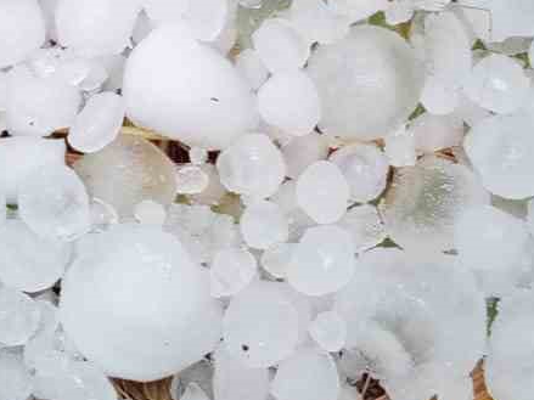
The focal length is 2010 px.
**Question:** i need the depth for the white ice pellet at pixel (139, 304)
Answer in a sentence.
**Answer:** The white ice pellet at pixel (139, 304) sits about 16.5 centimetres away.

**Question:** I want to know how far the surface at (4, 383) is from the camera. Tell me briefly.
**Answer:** Maybe 17.0 centimetres.

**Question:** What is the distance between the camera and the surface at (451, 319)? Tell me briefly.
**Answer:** Depth: 17.0 centimetres.

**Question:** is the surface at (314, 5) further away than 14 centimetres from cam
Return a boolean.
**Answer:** true

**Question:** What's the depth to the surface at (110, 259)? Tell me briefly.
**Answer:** Roughly 16.7 centimetres.

